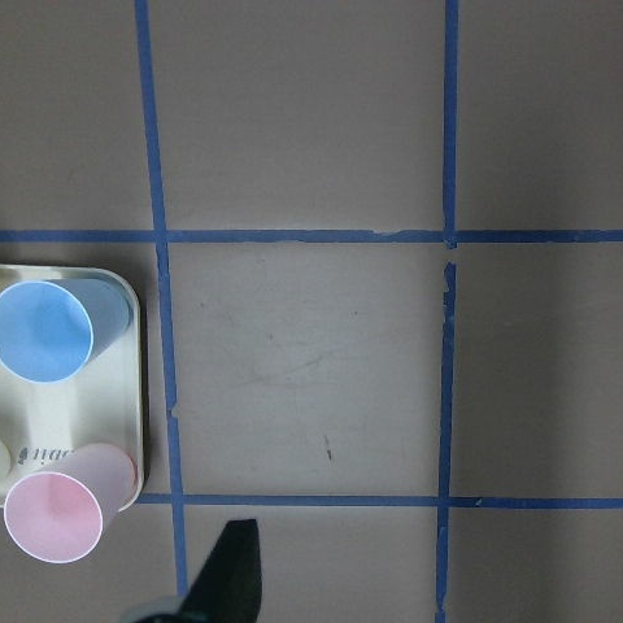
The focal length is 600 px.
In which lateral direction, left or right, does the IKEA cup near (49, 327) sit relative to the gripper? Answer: Left
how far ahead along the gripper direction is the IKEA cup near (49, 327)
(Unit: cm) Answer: 32.5 centimeters
